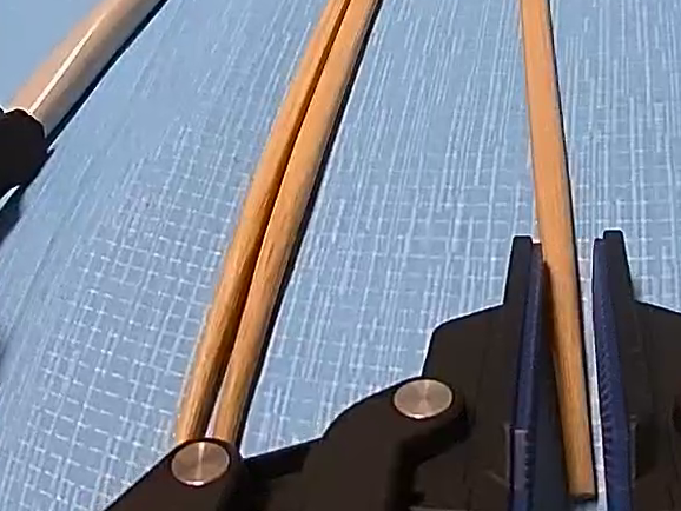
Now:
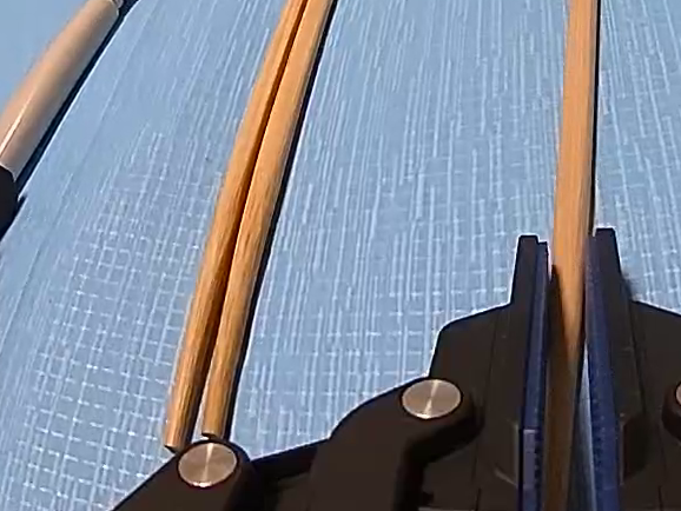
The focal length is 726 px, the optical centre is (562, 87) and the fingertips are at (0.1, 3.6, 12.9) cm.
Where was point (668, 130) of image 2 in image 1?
out of view
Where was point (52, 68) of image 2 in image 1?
[105, 20]
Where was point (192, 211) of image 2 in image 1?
[215, 214]
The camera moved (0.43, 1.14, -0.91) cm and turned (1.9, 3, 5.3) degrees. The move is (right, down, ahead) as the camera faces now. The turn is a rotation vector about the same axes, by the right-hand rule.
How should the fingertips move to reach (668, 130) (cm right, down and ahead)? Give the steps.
In image 1: out of view, so can't triangulate
Depth by eye ≈ 15.1 cm
Right of the camera = (x − centre x) × depth / focal length = (668 − 562) × 15.1 / 726 = 2.2 cm
Down from the camera = (y − centre y) × depth / focal length = (130 − 87) × 15.1 / 726 = 0.9 cm
Offset = (right, down, depth) − fingertips = (2.2, 0.9, 15.1) − (0.1, 3.6, 12.9) = (2.1, -2.7, 2.2) cm
Between the fingers? no
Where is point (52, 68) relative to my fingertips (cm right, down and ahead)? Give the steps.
In image 1: (105, 20)
Lens distortion: too large to triangulate
Depth by eye ≈ 17.5 cm
Right of the camera ≈ -15.0 cm
Down from the camera ≈ -0.5 cm
Offset = (right, down, depth) − fingertips = (-15.0, -0.5, 17.5) − (0.1, 3.6, 12.9) = (-15.1, -4.1, 4.6) cm
Between the fingers? no
